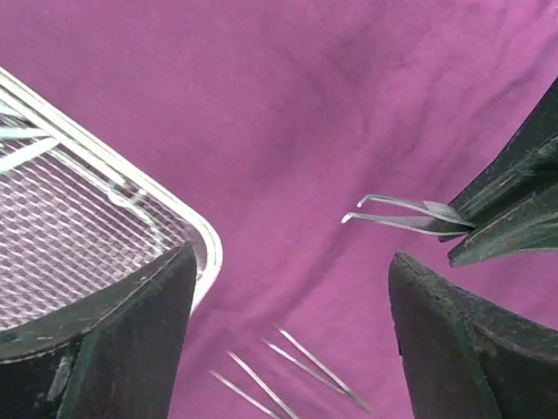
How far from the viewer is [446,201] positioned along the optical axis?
14.21 inches

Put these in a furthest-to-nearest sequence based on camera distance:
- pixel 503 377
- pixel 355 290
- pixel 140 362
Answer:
pixel 355 290
pixel 140 362
pixel 503 377

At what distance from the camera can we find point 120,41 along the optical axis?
28.8 cm

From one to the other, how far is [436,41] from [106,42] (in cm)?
25.0

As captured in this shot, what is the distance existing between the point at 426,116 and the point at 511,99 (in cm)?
8.9

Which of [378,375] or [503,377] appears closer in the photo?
[503,377]

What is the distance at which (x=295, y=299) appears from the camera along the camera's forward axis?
32.6 cm

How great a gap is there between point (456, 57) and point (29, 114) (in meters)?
0.313

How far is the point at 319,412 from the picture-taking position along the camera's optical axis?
1.102ft

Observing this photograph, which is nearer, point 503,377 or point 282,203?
point 503,377

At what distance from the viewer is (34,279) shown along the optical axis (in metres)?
0.277

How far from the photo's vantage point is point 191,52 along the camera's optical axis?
30.1cm

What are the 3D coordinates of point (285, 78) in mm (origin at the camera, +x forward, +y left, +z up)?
(319, -5, 95)

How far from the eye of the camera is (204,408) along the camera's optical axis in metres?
0.311

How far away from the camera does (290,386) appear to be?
12.91 inches

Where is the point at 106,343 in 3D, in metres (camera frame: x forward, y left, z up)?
(0.081, 0.031, -0.024)

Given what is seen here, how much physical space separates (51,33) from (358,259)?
0.853 ft

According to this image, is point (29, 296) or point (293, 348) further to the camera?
point (293, 348)

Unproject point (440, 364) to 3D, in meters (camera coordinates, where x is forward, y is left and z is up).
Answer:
(0.091, -0.033, -0.032)

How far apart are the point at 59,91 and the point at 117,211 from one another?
0.272 ft

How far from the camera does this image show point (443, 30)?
353mm

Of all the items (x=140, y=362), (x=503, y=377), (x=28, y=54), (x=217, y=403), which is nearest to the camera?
(x=503, y=377)

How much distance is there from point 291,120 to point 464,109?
5.99 inches
